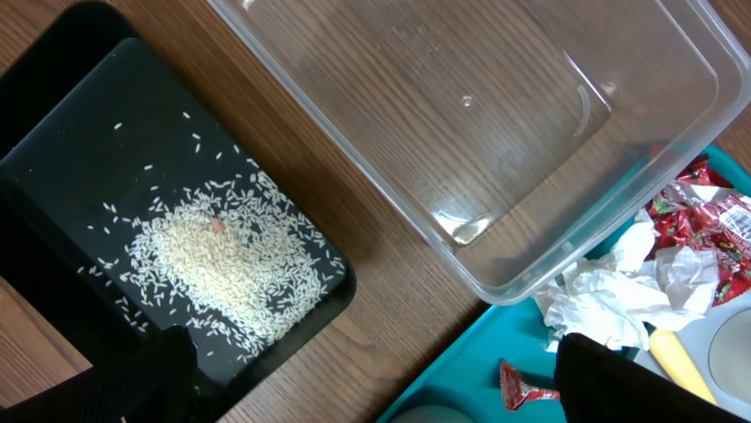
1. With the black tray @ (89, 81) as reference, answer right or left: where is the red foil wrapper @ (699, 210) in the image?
right
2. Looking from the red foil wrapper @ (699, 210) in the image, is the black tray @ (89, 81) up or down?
up
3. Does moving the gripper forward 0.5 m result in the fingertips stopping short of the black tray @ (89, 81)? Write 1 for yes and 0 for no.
0
